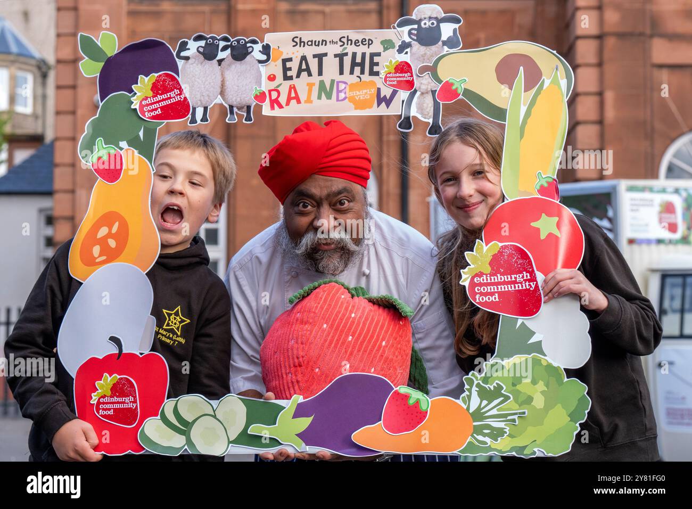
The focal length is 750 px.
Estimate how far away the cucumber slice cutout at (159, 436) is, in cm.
266.8
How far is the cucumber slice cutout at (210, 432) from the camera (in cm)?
265.4
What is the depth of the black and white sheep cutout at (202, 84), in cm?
278.1
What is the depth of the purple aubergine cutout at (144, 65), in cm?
279.9
